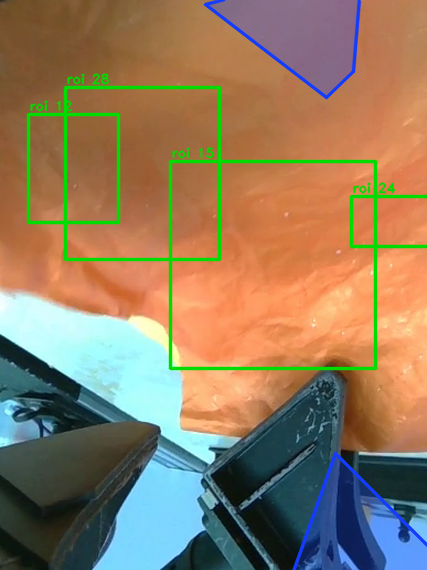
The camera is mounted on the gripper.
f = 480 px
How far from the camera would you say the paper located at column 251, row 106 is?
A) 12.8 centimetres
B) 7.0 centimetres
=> A)
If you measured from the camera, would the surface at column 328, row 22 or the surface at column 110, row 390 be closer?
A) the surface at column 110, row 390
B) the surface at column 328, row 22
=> B)
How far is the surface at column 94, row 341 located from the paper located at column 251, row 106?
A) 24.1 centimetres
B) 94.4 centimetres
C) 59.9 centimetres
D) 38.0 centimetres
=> A)
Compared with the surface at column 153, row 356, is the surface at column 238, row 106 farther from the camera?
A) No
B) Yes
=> A)
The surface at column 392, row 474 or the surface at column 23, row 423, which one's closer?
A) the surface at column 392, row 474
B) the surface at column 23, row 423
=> A)
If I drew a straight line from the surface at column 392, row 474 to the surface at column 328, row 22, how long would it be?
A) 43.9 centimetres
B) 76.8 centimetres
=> A)
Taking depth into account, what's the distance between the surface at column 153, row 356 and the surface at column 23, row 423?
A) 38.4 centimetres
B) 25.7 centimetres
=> A)
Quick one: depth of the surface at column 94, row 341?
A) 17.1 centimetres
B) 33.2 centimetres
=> B)
